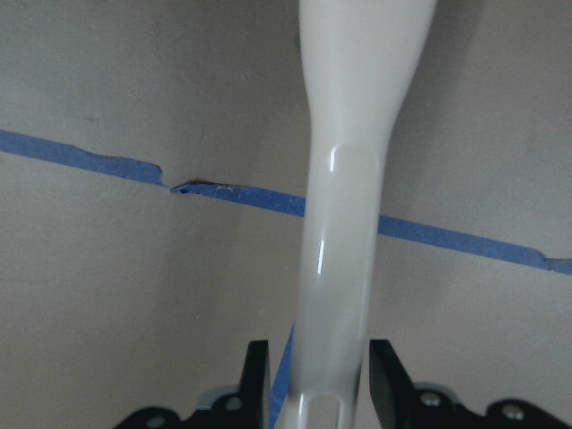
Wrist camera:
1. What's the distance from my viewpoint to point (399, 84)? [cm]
Point (399, 84) sits 12.1 cm from the camera.
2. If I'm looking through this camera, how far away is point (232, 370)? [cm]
The distance between the lens and point (232, 370) is 24.1 cm.
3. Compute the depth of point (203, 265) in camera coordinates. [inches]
Point (203, 265) is at a depth of 8.2 in.
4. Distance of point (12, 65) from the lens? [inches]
In camera coordinates, point (12, 65) has a depth of 6.5 in.
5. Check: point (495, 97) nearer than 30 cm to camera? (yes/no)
Yes.
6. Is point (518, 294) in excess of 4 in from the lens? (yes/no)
Yes.
